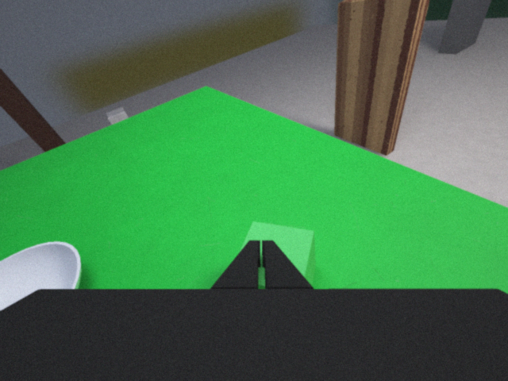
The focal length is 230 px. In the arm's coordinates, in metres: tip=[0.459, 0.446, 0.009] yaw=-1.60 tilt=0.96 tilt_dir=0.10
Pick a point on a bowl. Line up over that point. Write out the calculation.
Bowl: at (39, 271)
Where the gripper would land if it went straight down: (263, 251)
Offset right in the image ~ -0.272 m
Offset up in the image ~ 0.031 m (measured in the arm's xy plane; from this camera angle, the point appears below the landing spot)
Image right, in the arm's axes = (cos(yaw), sin(yaw)) = (cos(-1.60), sin(-1.60)) = (-0.029, -1.000)
Image up, in the arm's axes = (-sin(yaw), cos(yaw)) = (1.000, -0.029)
Move = offset right * image right + offset up * image up = -0.272 * (-0.029, -1.000) + 0.031 * (1.000, -0.029) = (0.039, 0.271) m
Target = tip + move = (0.459, 0.446) + (0.039, 0.271) = (0.498, 0.717) m
Distance to move = sqrt(0.039**2 + 0.271**2) = 0.274 m
Lined up to begin with (within 0.02 m)? 0.274 >= 0.02, so no
